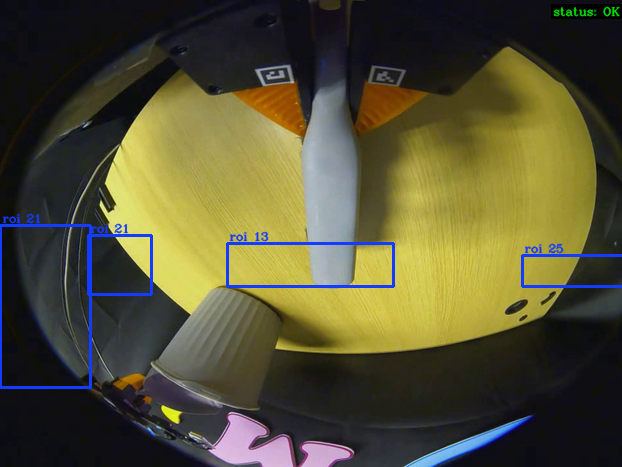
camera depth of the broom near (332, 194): 11 cm
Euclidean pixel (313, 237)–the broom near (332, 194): 4 cm
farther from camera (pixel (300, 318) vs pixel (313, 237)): pixel (300, 318)
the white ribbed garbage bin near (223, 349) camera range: 25 cm
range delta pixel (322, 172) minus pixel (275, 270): -19 cm
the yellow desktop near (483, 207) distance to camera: 16 cm
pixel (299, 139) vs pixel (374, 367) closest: pixel (299, 139)
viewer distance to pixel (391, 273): 24 cm
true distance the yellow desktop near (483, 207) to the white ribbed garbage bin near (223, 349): 41 cm
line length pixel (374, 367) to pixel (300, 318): 21 cm
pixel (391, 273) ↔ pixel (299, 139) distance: 21 cm
